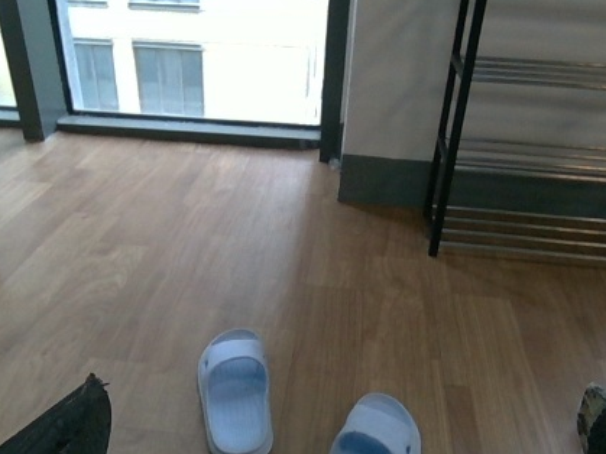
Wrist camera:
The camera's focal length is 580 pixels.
what's the real distance point (x=362, y=239) to point (x=395, y=389) Answer: 45.8 centimeters
Where along the depth axis is point (x=162, y=230), counting from the camera? Answer: 123.5 centimeters
How much extra distance from the camera does point (x=362, y=239) have compared with point (x=151, y=373)? Answer: 39.4 centimeters
